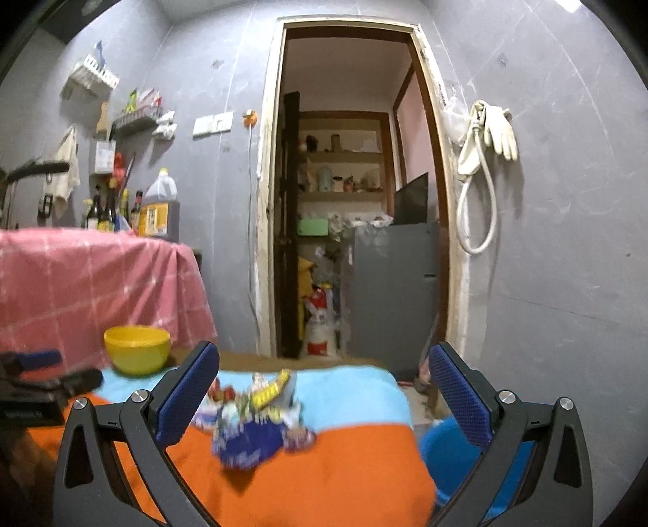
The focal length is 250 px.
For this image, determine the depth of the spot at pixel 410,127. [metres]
1.587 m
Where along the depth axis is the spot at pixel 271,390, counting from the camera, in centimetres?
25.9 cm
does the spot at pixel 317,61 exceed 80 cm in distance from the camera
Yes
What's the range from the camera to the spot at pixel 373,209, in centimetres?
214.9 cm
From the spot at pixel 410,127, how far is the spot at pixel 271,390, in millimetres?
1950 mm
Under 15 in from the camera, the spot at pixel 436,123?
No
